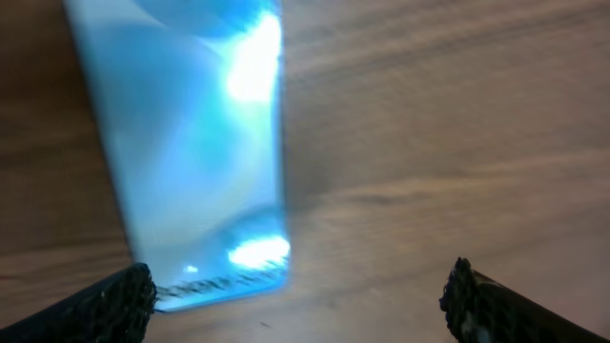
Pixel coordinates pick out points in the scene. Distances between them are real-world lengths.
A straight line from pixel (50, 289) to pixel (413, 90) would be 21.1 cm long.
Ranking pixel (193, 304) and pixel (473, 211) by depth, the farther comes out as pixel (473, 211).
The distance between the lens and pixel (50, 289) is 15.1 cm.
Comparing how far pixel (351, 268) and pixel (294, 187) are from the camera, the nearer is pixel (294, 187).
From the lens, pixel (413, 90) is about 16.7 cm away.
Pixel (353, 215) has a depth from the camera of 18.6 cm.
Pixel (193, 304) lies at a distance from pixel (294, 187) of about 8.4 cm.
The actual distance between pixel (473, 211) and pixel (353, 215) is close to 9.2 cm.
